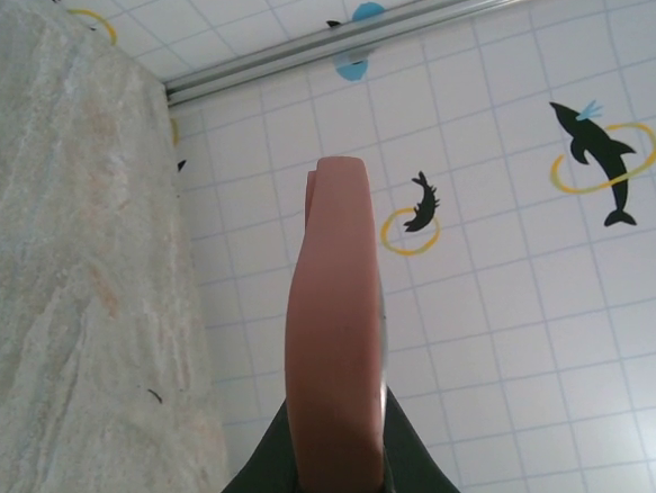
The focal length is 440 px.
[request] In the actual world, the surface at (447, 168) is how far from the surface at (273, 99)? Round it.
[reply] The distance separating the surface at (447, 168) and the surface at (273, 99) is roughly 28 cm.
[request] Between the surface at (531, 232) and the surface at (438, 105), what's the distance? Round it.
[reply] The estimated distance from the surface at (438, 105) to the surface at (531, 232) is 22 cm.
[request] How far is the surface at (127, 88) from where the picture was taken? Round it.
[reply] Relative to the camera, the surface at (127, 88) sits at a depth of 54 cm.
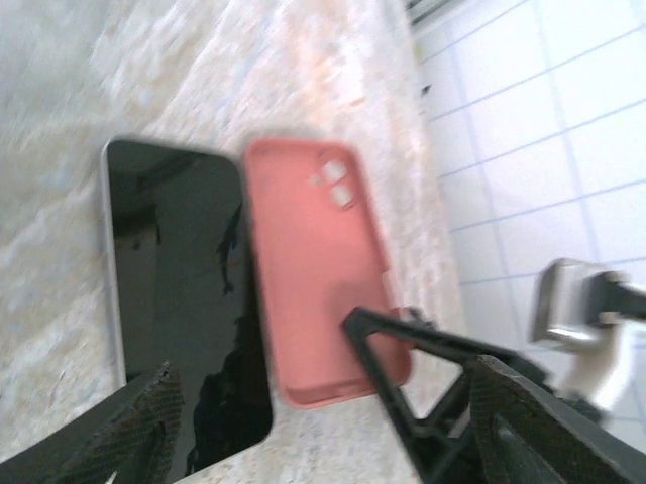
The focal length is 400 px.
[request] In the actual world, the surface at (444, 100) is how far from the surface at (534, 437)? Round it.
[reply] The distance separating the surface at (444, 100) and the surface at (534, 437) is roughly 50 cm.
[request] Between the surface at (192, 433) and the surface at (489, 443), what's the distance? Round it.
[reply] The estimated distance from the surface at (489, 443) to the surface at (192, 433) is 12 cm.
[request] How far is the surface at (192, 433) from where the picture was taken? Round it.
[reply] Relative to the camera, the surface at (192, 433) sits at a depth of 16 cm.
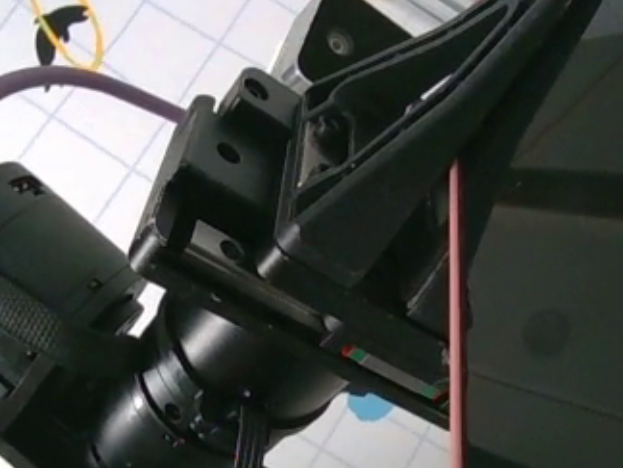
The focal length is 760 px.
[request] In the actual world, the surface at (89, 305) is how far from the surface at (462, 158)? Round it.
[reply] The distance separating the surface at (89, 305) and the surface at (462, 158) is roughly 13 cm.
[request] Between the surface at (189, 391) and the surface at (391, 253), what's the distance? Round it.
[reply] The estimated distance from the surface at (391, 253) to the surface at (189, 391) is 7 cm.
[request] How far is the surface at (243, 314) from where the picture was taken? Round it.
[reply] Relative to the camera, the surface at (243, 314) sits at a depth of 18 cm.
